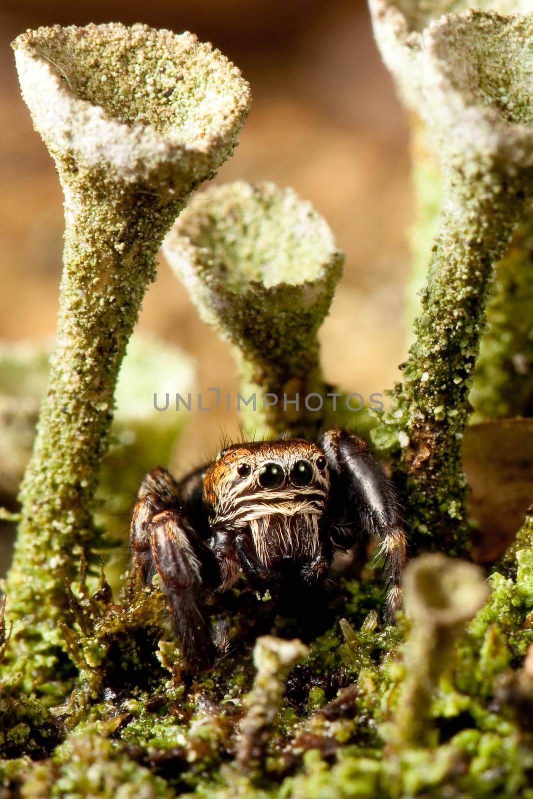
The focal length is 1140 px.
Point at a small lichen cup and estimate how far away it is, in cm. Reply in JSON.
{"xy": [113, 243], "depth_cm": 2.1}
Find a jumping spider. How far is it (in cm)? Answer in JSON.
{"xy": [261, 525], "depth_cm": 2.2}
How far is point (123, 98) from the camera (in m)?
0.021
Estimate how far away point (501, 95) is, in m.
0.020
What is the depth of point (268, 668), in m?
0.018
